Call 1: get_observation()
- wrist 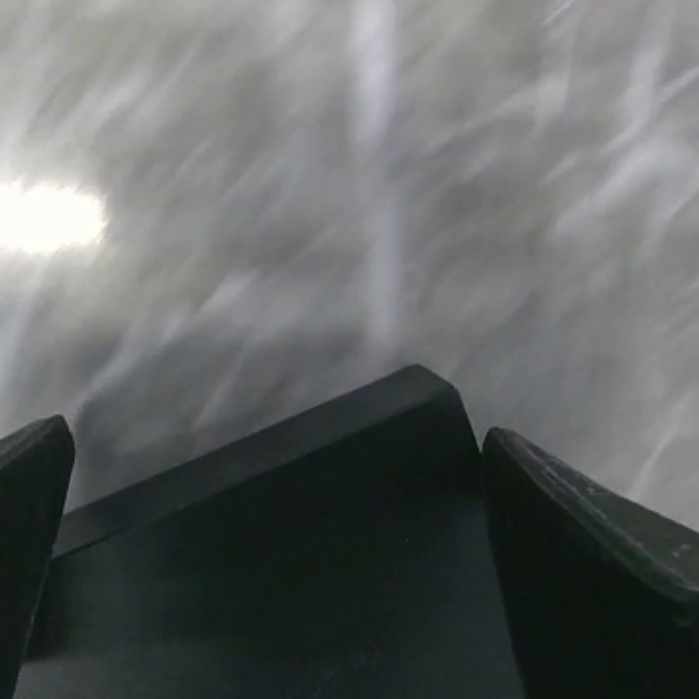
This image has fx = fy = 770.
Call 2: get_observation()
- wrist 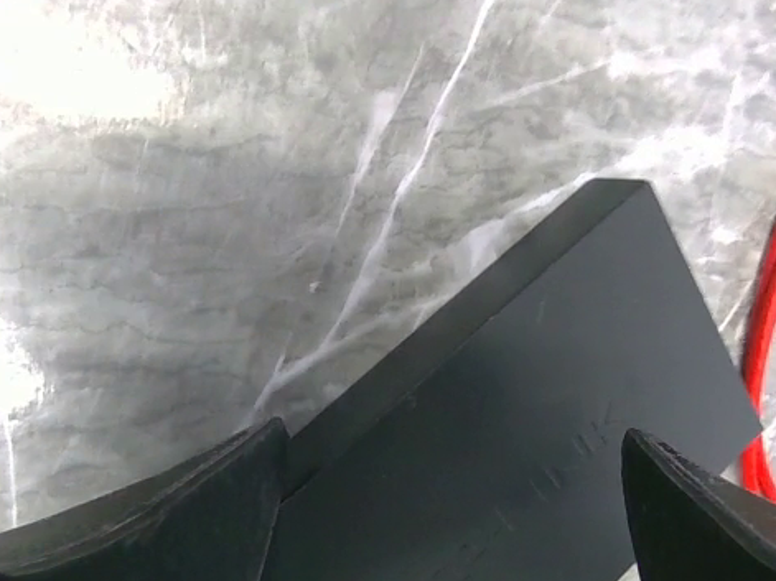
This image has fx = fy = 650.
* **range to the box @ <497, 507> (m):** 0.172
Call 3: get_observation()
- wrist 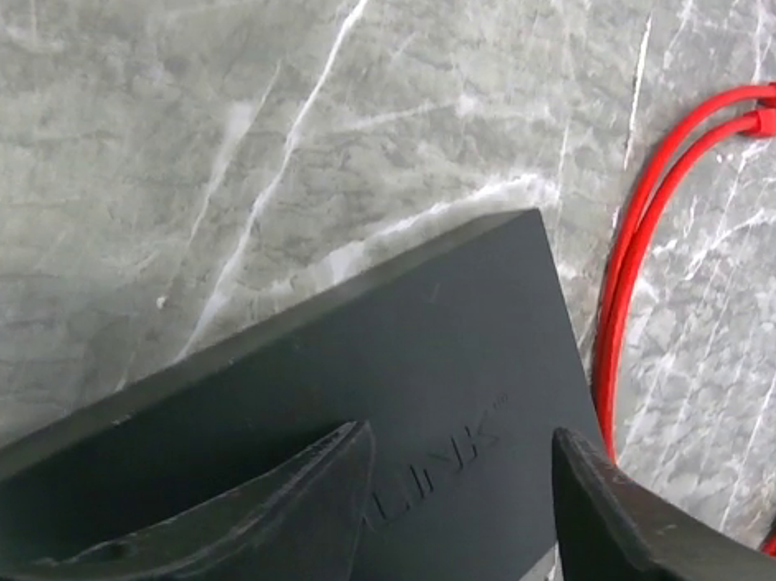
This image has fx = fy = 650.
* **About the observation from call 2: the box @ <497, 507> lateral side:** right
